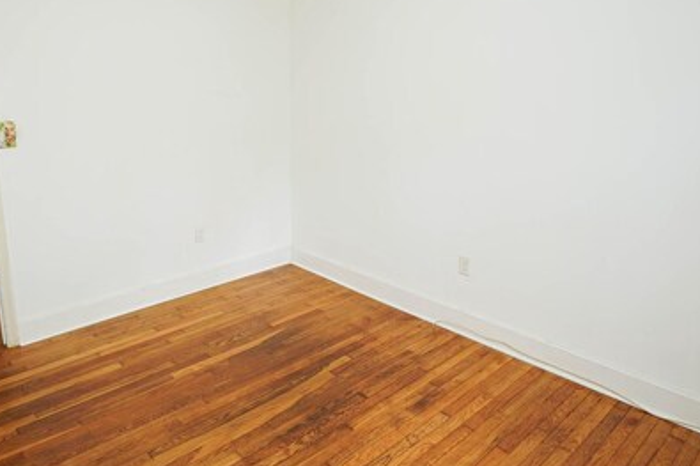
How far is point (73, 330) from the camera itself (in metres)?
3.05

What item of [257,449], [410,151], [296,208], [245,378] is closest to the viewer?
[257,449]

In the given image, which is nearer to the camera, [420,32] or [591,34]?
[591,34]

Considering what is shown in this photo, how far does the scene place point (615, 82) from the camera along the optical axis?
2461 mm

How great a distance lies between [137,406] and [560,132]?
8.36 ft

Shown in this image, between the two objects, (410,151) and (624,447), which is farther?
(410,151)

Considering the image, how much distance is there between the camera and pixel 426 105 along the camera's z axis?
10.4ft

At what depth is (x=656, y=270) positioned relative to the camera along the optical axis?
257cm

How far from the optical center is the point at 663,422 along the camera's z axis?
2639 millimetres

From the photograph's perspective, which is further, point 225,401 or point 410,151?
point 410,151

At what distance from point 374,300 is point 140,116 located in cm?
208

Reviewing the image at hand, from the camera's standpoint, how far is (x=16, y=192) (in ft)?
8.70

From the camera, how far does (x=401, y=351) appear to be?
308cm

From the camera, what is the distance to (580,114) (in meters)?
2.60

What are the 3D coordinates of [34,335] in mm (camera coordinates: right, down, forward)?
(-1933, 625, 2898)

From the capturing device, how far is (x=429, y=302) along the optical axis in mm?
3437

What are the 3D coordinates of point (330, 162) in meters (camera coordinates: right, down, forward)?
(-0.17, -0.56, 3.85)

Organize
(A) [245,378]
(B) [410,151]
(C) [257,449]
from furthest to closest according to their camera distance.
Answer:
(B) [410,151]
(A) [245,378]
(C) [257,449]

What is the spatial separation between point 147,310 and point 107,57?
1711 millimetres

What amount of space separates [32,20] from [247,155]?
1.73 m

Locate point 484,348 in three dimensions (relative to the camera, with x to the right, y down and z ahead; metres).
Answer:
(0.77, 0.66, 3.17)

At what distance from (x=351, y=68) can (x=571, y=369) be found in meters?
2.29

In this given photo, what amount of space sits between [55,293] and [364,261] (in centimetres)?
211
